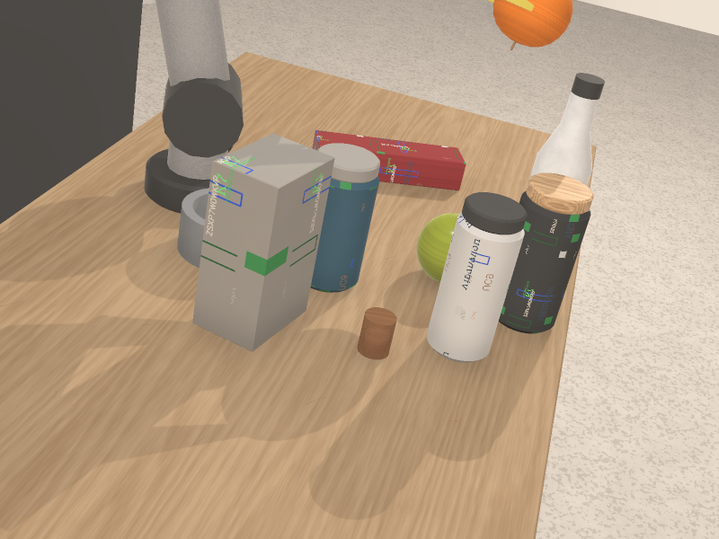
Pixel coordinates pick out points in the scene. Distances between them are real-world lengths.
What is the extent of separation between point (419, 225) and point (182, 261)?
0.30m

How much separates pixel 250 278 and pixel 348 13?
3566mm

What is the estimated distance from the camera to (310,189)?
87.4 centimetres

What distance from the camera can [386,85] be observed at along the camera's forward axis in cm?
353.4

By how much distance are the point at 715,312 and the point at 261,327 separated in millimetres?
1884

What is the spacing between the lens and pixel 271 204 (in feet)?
2.71

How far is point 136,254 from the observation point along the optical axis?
100.6cm

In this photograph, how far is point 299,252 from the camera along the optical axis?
90.5 centimetres

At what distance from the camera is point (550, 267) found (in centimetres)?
96.9

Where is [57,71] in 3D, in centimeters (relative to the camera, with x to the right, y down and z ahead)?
(-42.7, -28.1, 142.6)

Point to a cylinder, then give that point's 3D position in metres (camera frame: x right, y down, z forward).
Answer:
(377, 333), at (0.016, 0.058, 0.909)

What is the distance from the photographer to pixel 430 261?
1.04m

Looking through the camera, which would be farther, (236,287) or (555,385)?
(555,385)

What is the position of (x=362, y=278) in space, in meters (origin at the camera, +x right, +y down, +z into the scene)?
(0.003, 0.010, 1.048)

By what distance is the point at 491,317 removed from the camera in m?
0.92

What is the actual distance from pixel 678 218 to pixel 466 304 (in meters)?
2.25

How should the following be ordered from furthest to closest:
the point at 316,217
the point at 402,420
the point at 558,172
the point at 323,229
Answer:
the point at 558,172, the point at 323,229, the point at 316,217, the point at 402,420

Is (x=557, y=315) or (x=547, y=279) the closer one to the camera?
(x=547, y=279)
